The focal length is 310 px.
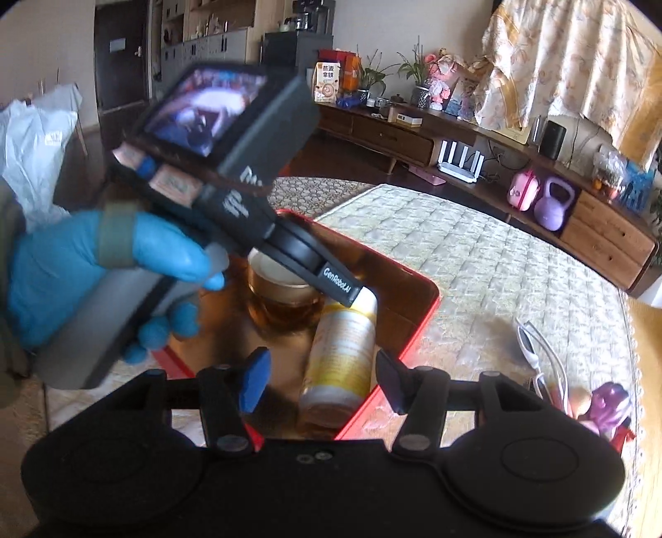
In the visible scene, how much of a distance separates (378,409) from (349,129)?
197.4 cm

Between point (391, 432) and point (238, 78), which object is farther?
point (391, 432)

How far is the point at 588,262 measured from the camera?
3.661 ft

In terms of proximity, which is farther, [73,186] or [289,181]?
[73,186]

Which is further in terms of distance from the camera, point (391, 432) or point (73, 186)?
point (73, 186)

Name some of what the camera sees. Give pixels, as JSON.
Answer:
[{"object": "purple toy", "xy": [612, 406]}]

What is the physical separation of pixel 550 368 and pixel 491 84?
166.0cm

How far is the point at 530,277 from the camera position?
0.377 metres

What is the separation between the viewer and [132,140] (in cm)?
12.1

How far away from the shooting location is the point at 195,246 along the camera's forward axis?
0.422ft

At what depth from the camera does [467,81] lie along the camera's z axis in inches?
55.75

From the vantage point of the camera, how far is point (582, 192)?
102.9 cm

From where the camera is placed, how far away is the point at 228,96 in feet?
0.364

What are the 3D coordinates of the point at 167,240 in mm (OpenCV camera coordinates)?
(-65, -18, 116)

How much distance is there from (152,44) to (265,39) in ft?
10.186

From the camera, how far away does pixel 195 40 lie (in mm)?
2538

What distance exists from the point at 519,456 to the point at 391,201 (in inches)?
18.75

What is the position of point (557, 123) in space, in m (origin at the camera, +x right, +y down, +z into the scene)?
(1.255, -0.855, 1.135)
